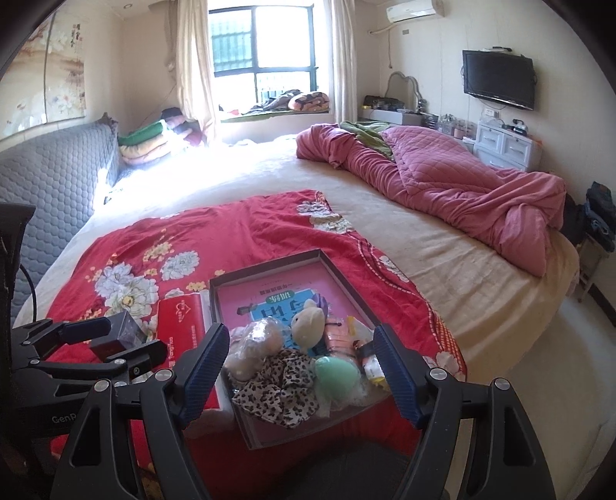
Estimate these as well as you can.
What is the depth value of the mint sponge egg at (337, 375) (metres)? 0.222 metres
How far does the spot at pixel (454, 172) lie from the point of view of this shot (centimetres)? 62.8 centimetres
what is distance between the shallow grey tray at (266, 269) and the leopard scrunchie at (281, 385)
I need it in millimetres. 250 millimetres
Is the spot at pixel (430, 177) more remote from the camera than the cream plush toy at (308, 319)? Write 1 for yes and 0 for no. 1
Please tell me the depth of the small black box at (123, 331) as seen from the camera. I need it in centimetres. 28.8 centimetres
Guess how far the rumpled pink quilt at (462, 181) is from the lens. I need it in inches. 24.3 inches
